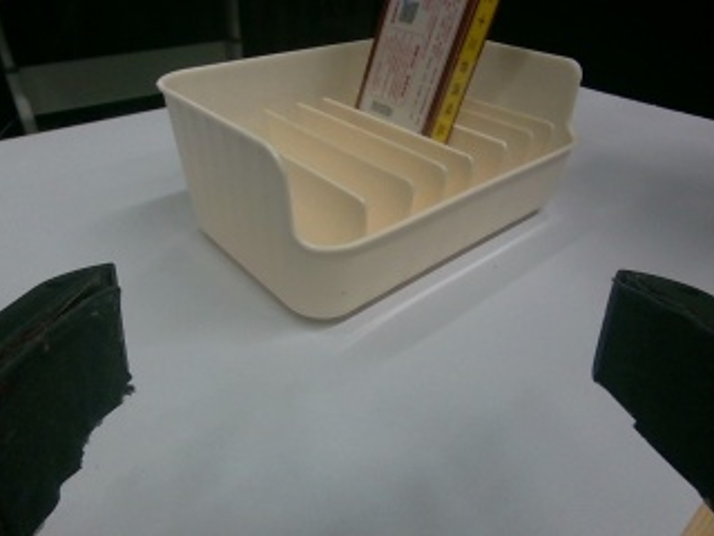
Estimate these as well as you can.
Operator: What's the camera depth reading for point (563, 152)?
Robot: about 30.5 cm
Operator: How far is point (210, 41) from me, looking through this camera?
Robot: about 184.2 cm
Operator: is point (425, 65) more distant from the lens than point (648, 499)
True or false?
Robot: true
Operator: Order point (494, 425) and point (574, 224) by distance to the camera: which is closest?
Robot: point (494, 425)
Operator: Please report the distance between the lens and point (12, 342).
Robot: about 5.9 cm
